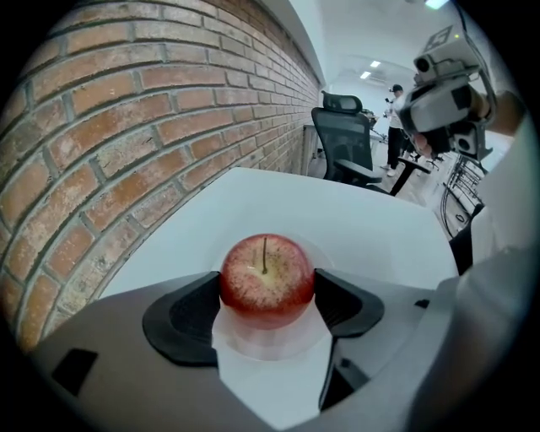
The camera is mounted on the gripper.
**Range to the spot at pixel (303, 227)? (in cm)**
20.0

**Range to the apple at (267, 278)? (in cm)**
6.9

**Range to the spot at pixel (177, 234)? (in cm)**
20.4

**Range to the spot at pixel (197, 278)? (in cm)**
6.5

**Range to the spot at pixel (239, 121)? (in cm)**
35.6

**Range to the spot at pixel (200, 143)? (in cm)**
26.2

